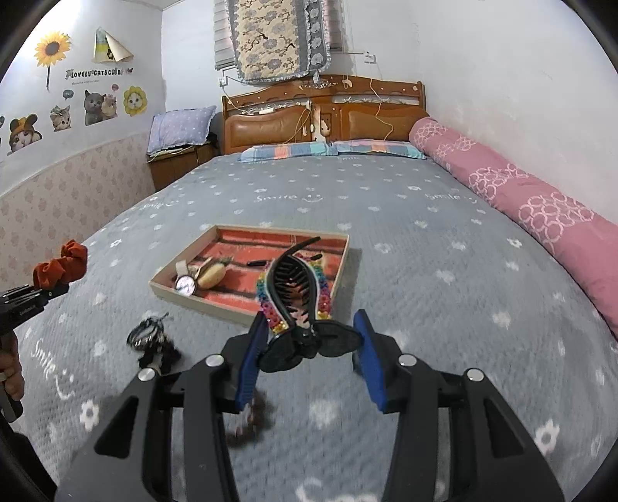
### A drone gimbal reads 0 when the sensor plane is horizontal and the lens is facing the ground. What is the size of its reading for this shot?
roughly 58°

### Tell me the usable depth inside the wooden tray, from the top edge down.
roughly 2.7 cm

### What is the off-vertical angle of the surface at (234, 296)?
roughly 89°

